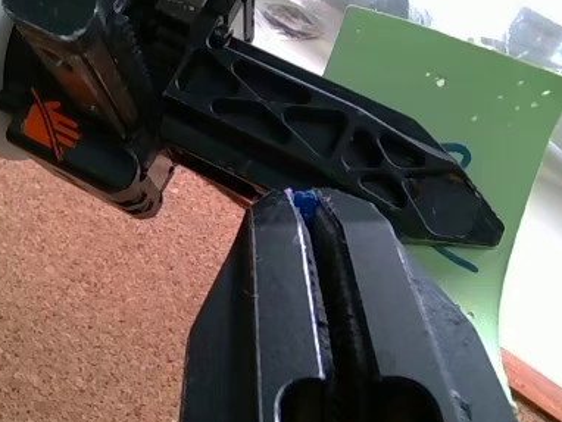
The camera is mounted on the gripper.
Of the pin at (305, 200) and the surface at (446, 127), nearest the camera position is the pin at (305, 200).
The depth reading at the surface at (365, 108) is 125 millimetres.
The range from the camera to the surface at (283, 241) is 76 millimetres.
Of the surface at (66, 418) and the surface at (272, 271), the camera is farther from the surface at (66, 418).
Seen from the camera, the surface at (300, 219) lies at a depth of 84 millimetres.
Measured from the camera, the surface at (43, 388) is 181 millimetres away.
